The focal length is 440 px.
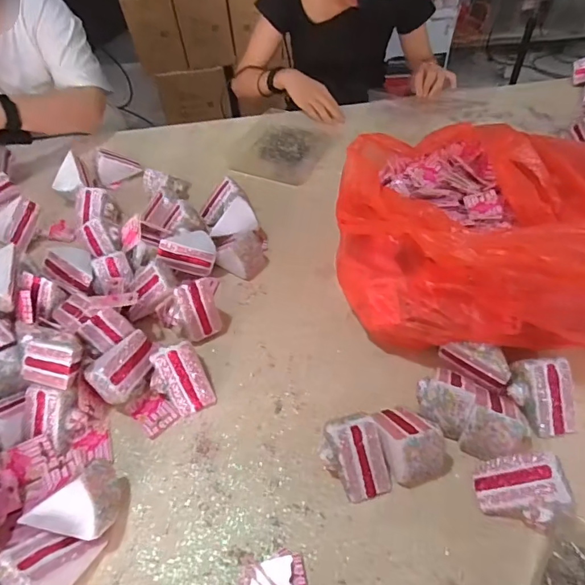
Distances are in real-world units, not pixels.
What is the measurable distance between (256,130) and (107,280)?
592mm

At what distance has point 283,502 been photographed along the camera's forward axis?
50.8 centimetres

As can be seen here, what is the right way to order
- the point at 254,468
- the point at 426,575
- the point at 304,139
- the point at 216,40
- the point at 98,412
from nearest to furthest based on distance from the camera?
the point at 426,575, the point at 254,468, the point at 98,412, the point at 304,139, the point at 216,40

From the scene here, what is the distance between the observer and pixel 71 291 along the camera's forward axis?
2.220 feet

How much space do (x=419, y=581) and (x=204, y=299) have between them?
0.43 m

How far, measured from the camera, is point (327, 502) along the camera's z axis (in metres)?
0.50

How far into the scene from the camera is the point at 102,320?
59.7 cm

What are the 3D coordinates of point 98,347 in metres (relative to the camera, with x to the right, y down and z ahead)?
(-0.264, 0.075, 0.604)

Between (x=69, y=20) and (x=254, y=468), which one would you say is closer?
(x=254, y=468)

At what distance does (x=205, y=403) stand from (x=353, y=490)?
217 millimetres

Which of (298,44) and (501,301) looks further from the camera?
(298,44)

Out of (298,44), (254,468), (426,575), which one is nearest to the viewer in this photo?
(426,575)

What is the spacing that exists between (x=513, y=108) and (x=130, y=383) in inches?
42.42

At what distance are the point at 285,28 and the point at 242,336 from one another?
1.00 metres

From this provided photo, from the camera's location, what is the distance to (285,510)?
502 millimetres

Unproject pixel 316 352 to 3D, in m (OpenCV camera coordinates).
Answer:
(0.034, 0.087, 0.645)

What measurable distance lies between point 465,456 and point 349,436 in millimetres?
154

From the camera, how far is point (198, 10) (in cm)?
229.5

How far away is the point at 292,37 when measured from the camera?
1.27m

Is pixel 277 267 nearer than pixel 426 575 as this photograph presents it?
No

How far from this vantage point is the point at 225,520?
19.65 inches

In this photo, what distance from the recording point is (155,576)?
46.9 centimetres

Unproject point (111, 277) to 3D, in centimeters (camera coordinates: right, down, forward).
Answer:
(-28.3, -2.4, 69.6)
